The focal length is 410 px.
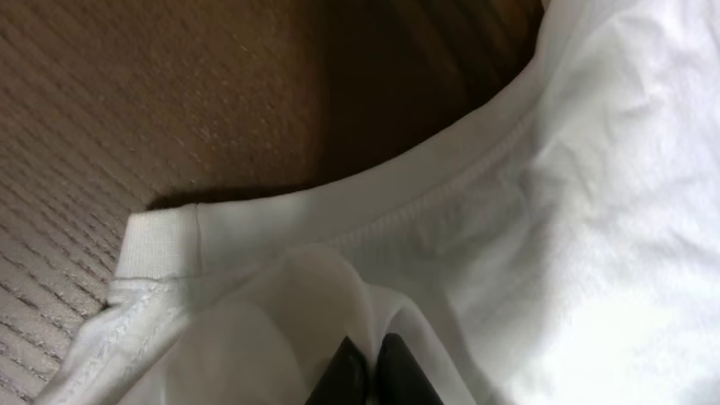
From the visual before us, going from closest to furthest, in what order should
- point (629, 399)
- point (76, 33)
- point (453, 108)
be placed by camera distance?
point (76, 33) < point (453, 108) < point (629, 399)

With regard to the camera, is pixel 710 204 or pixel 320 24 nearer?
pixel 320 24

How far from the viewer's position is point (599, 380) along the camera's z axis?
168 millimetres

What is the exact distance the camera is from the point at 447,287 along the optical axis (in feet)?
0.471

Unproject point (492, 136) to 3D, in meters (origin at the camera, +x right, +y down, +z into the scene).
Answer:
(0.047, -0.024, 0.145)

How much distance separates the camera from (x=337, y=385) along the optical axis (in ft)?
0.219

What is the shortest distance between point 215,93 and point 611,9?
0.156m

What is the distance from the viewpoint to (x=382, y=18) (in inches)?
5.35

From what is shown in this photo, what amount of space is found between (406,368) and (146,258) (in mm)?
81

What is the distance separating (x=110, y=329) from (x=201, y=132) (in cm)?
6.0

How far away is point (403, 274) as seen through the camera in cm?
14.0

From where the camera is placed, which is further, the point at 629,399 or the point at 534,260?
the point at 629,399

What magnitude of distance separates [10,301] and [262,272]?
0.064 meters

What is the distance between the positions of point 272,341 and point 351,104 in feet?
0.255

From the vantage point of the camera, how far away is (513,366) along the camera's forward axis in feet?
0.499

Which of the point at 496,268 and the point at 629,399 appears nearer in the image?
the point at 496,268

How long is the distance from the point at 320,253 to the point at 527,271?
7.9cm

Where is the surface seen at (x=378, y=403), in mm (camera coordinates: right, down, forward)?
(4, 38, 77)

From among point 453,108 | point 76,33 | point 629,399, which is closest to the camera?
point 76,33

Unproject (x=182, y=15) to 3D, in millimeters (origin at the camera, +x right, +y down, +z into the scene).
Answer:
(-50, -53, 118)

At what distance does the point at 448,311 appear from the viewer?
5.65 inches

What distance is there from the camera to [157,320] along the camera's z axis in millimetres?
115

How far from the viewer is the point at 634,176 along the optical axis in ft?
0.550
